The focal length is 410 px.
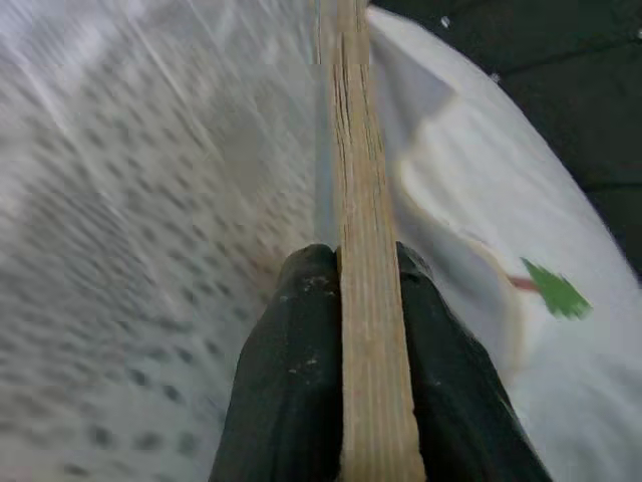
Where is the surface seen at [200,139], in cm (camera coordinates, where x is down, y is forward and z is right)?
(-5.9, 24.0, -7.3)

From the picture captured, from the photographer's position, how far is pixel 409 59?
0.369 meters

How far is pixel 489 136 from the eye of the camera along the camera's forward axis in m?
0.296

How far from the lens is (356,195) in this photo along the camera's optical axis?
0.249ft

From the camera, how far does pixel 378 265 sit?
0.222 ft

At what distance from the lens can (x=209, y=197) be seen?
220 mm

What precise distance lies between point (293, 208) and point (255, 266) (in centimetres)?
7.2

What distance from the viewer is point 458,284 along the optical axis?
0.799 feet

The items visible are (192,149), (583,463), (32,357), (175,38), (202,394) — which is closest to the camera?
(32,357)

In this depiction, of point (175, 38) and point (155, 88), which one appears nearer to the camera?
point (155, 88)

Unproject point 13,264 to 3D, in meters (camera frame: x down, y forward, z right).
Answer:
(0.008, 0.132, -0.101)

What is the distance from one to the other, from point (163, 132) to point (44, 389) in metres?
0.141

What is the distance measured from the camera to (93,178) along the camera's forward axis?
17.1 centimetres

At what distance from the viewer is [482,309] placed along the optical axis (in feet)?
0.750

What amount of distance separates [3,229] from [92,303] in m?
0.037

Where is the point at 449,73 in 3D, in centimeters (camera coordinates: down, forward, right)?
(-14.3, 35.0, 10.7)

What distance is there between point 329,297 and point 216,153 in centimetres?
20.0

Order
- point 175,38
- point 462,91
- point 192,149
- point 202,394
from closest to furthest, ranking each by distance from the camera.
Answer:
point 202,394
point 192,149
point 175,38
point 462,91

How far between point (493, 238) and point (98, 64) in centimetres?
23.6

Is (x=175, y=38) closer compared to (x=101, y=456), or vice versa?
(x=101, y=456)

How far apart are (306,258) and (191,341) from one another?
0.361 ft

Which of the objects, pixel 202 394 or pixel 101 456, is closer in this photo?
pixel 101 456

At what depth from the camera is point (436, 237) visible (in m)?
0.264
